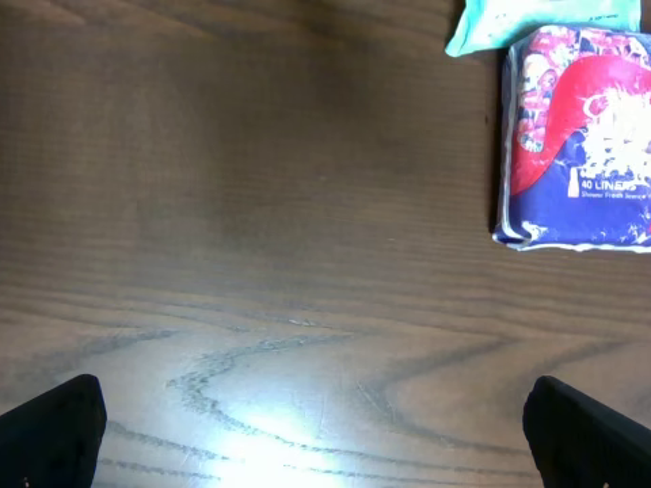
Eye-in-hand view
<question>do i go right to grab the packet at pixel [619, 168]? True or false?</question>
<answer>True.</answer>
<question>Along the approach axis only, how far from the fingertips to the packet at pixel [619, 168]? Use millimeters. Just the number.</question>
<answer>161</answer>
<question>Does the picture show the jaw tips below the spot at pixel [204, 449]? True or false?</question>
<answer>False.</answer>
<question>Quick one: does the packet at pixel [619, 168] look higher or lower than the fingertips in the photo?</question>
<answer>Higher.</answer>
